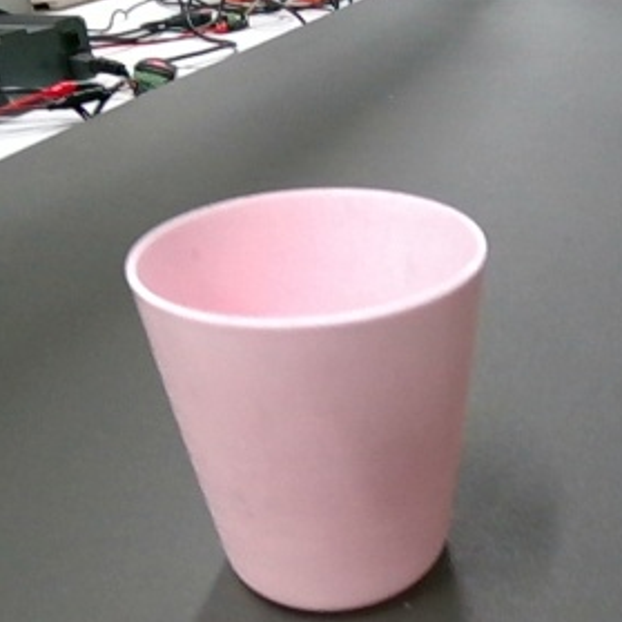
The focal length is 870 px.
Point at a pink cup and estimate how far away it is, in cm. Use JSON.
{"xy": [282, 420], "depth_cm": 16.6}
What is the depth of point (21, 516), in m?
0.237
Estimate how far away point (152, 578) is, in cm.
21.5
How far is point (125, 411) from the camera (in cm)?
28.4
